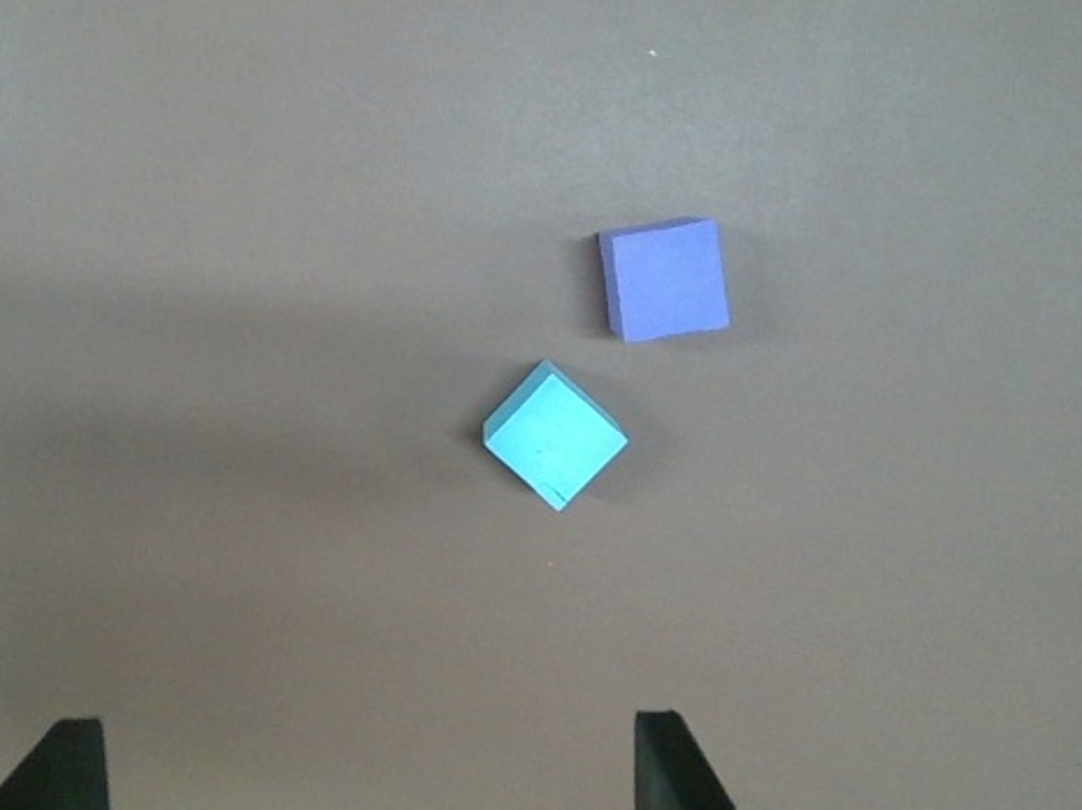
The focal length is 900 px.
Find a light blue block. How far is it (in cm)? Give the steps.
Location: (549, 430)
Edge pixels: (511, 397), (594, 474)
Span in pixels = sqrt((594 - 511)^2 + (474 - 397)^2) = 113 px
Actual span: about 6.7 cm
Distance = focal length * actual span / span in pixels = 900 * 6.7 / 113 = 53.4 cm
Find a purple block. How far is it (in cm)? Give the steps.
Location: (662, 268)
Edge pixels: (607, 286), (722, 272)
Span in pixels = sqrt((722 - 607)^2 + (286 - 272)^2) = 116 px
Actual span: about 6.4 cm
Distance = focal length * actual span / span in pixels = 900 * 6.4 / 116 = 49.7 cm
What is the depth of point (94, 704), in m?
0.636
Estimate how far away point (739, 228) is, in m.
0.549
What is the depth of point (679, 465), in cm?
58.0
